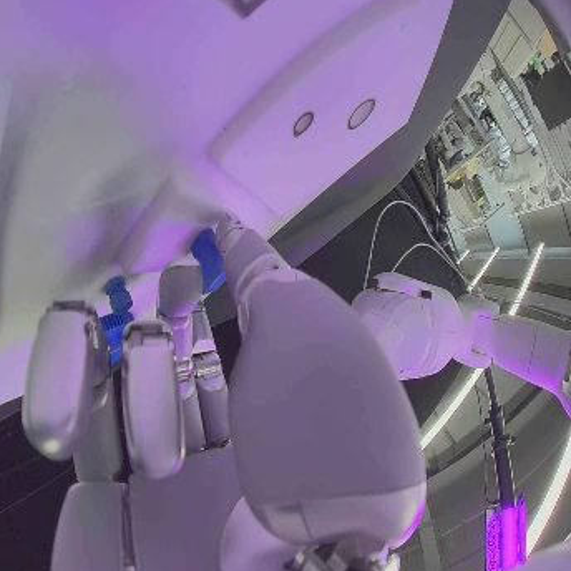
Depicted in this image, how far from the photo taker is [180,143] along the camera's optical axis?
74mm

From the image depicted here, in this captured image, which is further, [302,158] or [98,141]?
[302,158]

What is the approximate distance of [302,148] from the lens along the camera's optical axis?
0.124 m

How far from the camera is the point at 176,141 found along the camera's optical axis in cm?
7.2

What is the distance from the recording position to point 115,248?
3.47 inches

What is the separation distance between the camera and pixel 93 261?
82 mm

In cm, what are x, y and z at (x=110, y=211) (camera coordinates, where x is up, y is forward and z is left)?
(2.6, 7.0, 6.9)

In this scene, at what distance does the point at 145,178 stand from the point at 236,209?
0.243 ft

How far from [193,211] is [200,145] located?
0.108 ft

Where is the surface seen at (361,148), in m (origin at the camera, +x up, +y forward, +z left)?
(0.097, 0.183, -0.069)

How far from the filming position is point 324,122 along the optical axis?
0.367 feet

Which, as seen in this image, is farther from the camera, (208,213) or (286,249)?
(286,249)

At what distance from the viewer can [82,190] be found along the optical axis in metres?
0.053

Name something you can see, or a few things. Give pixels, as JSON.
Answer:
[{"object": "board", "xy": [105, 82]}]

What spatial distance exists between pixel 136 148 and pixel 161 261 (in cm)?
6.7

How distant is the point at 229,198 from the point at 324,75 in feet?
0.247

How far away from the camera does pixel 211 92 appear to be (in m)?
0.065

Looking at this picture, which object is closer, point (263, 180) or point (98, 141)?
point (98, 141)
